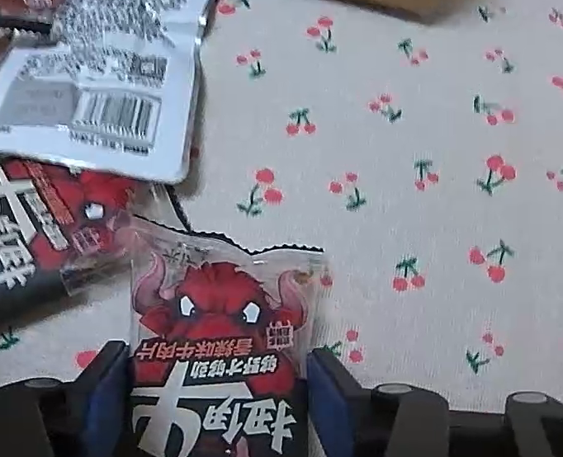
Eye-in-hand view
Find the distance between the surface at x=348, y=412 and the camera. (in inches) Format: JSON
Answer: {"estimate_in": 4.1}
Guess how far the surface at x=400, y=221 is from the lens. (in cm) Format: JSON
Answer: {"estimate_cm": 20.5}
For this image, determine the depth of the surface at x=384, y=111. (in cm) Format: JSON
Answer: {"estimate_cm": 22.4}
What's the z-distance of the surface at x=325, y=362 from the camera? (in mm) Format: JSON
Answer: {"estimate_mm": 128}
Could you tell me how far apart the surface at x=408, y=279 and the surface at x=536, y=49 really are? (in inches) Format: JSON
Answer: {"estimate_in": 5.2}
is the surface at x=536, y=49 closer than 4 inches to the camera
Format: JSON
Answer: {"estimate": false}
